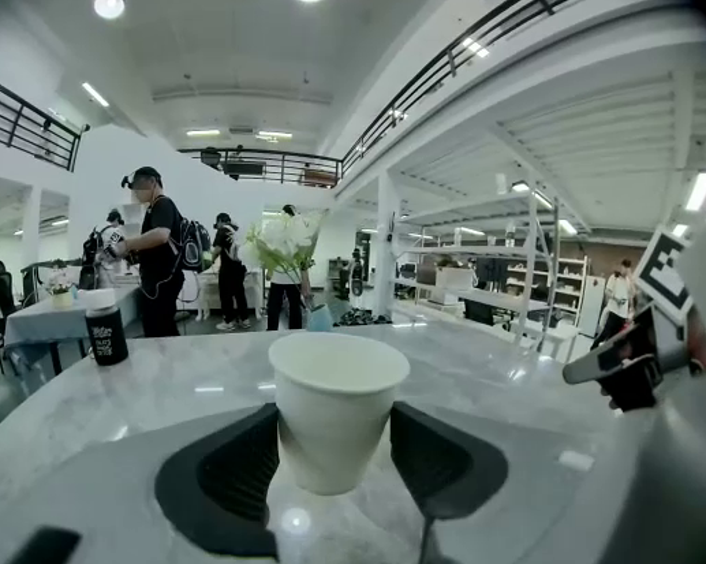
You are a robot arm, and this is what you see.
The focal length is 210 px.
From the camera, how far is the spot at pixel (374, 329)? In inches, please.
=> 25.5 inches
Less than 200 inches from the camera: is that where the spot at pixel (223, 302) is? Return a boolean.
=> True
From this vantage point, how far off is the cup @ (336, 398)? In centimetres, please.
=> 6.4 centimetres
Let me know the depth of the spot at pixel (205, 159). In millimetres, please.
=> 3839 millimetres
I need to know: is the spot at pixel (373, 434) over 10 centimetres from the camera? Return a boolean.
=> False
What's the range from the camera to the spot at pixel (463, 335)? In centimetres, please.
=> 64.0 centimetres
